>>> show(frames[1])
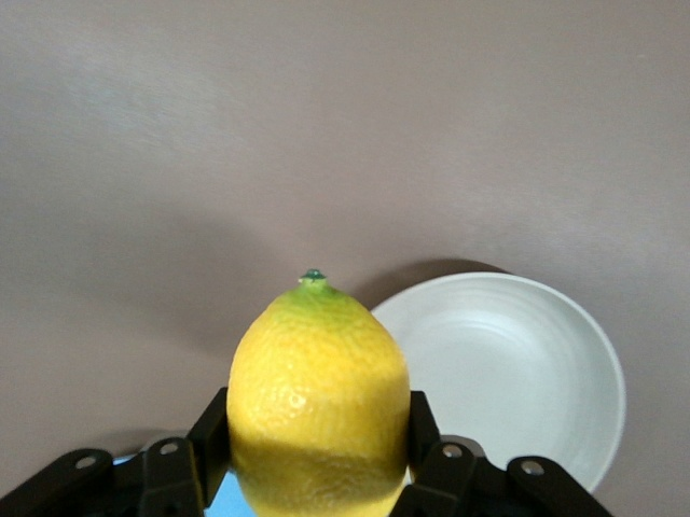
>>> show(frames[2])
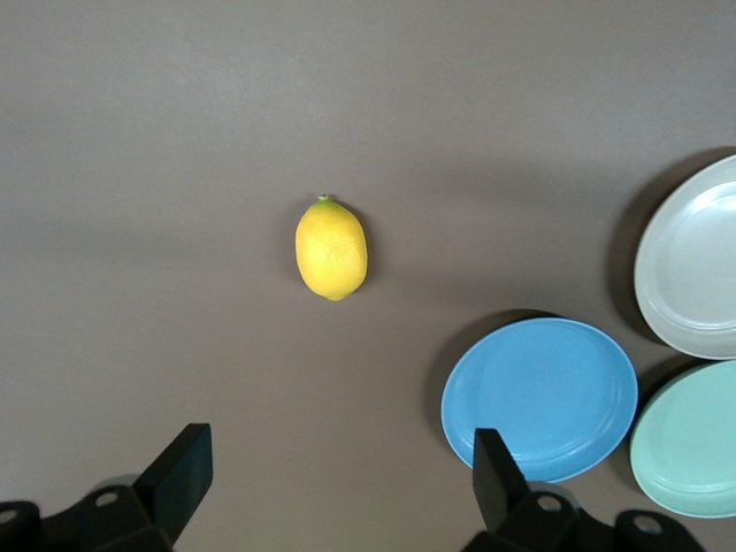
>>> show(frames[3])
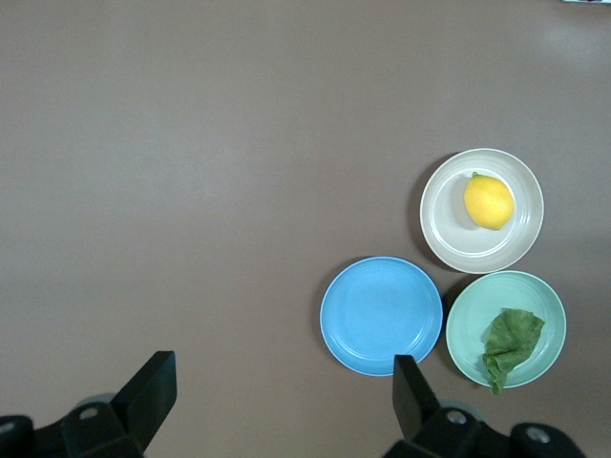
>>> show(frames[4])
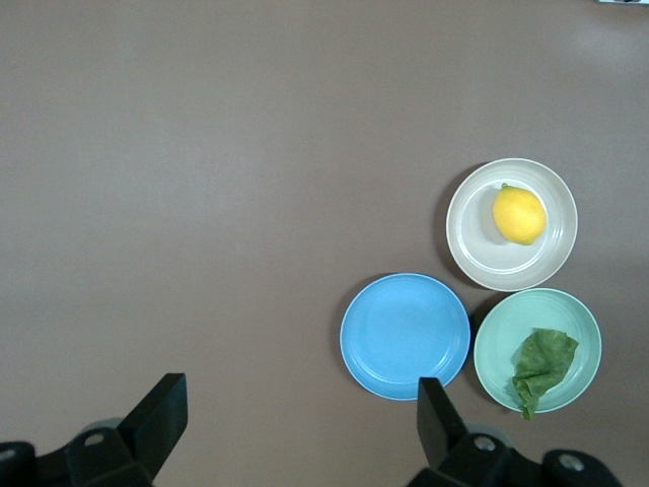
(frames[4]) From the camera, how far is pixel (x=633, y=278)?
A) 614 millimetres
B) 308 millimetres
A)

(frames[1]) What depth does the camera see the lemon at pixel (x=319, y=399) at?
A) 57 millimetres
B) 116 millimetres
B)

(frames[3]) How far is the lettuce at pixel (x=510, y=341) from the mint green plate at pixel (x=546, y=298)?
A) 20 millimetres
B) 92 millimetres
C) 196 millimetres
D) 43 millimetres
B)

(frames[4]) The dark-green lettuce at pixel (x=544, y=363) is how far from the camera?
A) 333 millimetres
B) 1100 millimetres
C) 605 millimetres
C)

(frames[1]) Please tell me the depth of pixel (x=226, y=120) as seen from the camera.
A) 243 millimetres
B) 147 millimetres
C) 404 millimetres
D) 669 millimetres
A)

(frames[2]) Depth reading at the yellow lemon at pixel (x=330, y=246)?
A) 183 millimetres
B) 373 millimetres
B)

